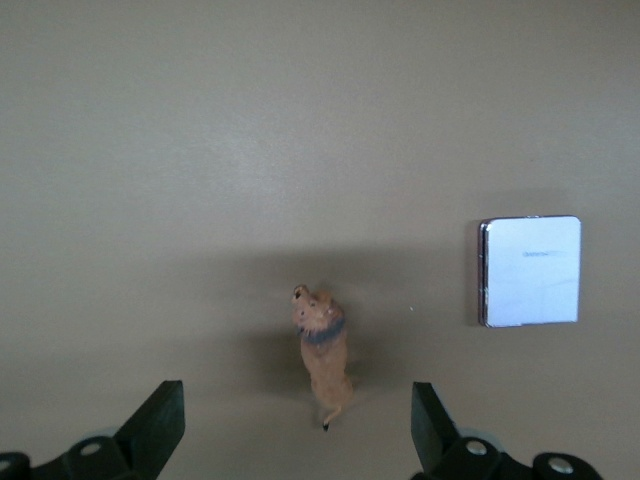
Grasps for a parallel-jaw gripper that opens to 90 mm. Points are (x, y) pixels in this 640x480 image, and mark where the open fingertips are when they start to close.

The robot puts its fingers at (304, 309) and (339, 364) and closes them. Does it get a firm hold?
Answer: No

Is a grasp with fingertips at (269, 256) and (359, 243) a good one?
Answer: No

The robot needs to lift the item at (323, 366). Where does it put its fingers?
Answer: [[285, 353], [361, 339]]

